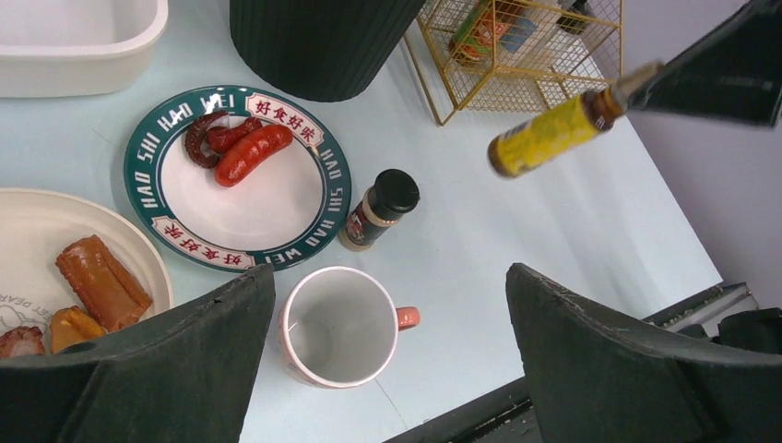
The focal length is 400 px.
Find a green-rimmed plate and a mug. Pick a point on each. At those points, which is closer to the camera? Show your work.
Green-rimmed plate: at (267, 221), depth ≈ 37.7 cm
Mug: at (343, 322), depth ≈ 33.3 cm
Comparison: 33.3 < 37.7
Closer: mug
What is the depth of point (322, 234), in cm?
38.1
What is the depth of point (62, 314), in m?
0.271
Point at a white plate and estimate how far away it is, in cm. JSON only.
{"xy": [47, 219], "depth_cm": 29.6}
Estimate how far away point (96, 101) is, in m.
0.359
